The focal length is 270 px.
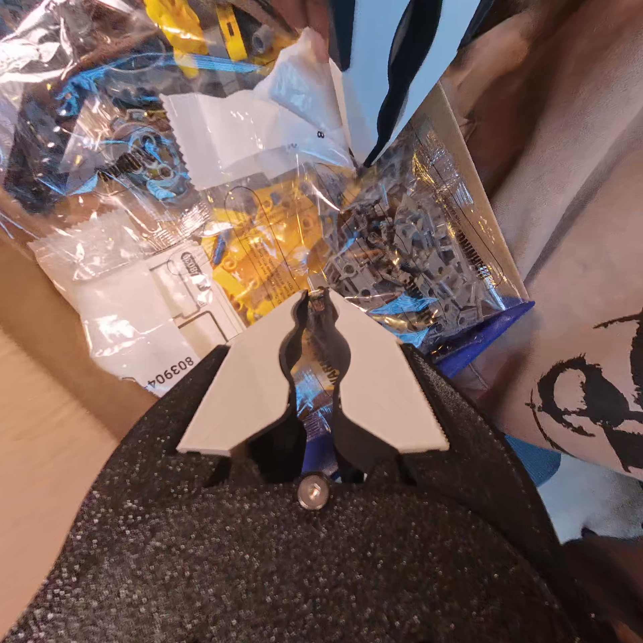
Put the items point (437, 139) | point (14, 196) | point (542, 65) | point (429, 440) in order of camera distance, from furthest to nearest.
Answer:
point (542, 65) > point (437, 139) > point (14, 196) > point (429, 440)

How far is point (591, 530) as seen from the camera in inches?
56.42

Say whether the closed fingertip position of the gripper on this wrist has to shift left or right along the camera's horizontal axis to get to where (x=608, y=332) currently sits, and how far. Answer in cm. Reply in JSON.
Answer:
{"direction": "right", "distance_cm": 17.9}

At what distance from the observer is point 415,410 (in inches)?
2.87

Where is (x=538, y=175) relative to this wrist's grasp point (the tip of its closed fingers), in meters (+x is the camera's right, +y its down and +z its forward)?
(0.130, -0.073, 0.009)

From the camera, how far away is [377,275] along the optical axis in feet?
0.514

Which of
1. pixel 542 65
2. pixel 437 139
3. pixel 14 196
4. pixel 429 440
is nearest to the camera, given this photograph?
pixel 429 440

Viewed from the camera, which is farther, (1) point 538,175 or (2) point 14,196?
(1) point 538,175

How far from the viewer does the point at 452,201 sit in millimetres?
165

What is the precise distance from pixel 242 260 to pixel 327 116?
3.45 inches

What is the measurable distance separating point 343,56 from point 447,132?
77 mm

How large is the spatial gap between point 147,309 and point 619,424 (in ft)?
0.954

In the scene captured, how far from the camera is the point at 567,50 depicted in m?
0.162

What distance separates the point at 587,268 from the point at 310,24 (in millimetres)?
204

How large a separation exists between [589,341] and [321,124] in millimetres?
214

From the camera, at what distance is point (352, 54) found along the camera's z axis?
0.345ft

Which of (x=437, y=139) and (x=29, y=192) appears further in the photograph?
(x=437, y=139)

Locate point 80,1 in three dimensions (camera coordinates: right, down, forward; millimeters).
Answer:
(-100, -132, 112)

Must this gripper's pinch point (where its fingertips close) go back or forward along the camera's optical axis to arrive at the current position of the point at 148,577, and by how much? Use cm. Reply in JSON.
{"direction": "back", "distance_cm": 11.1}

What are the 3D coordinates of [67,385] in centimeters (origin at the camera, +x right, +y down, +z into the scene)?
(-10.9, 2.8, 11.6)

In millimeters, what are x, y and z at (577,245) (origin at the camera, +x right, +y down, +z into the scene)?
(157, -47, 165)

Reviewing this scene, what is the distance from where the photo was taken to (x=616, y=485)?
4.891ft

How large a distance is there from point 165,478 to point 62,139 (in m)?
0.149

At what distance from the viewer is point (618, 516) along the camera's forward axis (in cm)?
149.8

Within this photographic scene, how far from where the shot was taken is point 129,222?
5.09 inches

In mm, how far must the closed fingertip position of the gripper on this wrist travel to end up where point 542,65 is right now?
217
